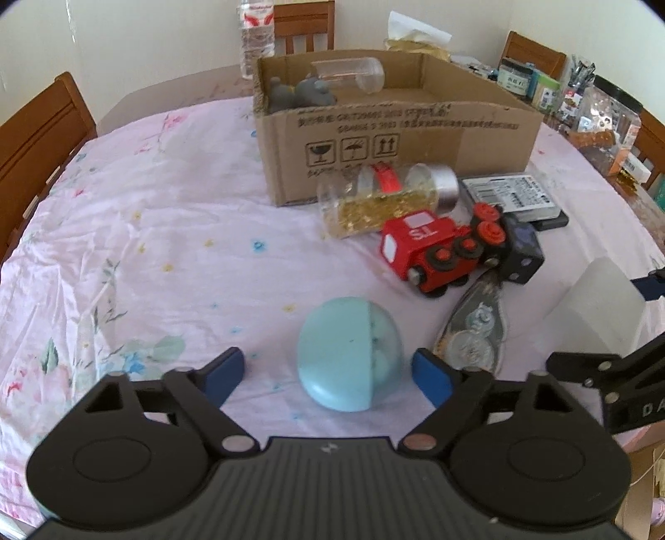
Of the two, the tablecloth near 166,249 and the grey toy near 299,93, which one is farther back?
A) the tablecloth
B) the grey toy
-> B) the grey toy
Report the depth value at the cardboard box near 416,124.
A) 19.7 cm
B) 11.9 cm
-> A) 19.7 cm
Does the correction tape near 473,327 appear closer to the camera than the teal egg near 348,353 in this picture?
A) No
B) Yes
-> A) No
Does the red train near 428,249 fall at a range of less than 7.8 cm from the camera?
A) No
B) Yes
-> A) No
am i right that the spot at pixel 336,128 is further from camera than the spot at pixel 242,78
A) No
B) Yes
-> A) No
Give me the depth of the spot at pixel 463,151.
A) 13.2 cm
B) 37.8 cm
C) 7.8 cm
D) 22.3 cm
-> D) 22.3 cm
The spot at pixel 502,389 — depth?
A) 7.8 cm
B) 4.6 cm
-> A) 7.8 cm
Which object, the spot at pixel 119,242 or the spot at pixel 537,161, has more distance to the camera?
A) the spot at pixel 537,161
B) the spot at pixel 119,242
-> A) the spot at pixel 537,161
